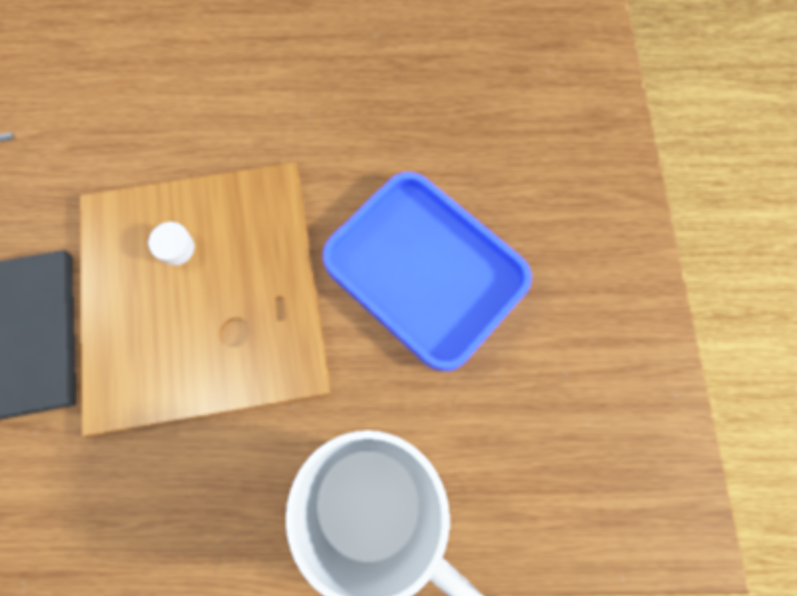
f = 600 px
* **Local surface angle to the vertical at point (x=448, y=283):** 90 degrees
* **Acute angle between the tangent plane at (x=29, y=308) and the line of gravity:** 90 degrees
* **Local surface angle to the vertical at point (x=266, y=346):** 90 degrees
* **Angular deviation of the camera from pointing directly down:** 15 degrees
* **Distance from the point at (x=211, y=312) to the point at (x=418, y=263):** 16.0 centimeters
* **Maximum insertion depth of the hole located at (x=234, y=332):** 0.5 centimeters
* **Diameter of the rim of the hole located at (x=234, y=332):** 2.2 centimeters
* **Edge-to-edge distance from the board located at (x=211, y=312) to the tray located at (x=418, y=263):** 1.0 centimeters
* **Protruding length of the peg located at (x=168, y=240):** 1.7 centimeters
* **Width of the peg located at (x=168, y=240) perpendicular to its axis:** 2.8 centimeters
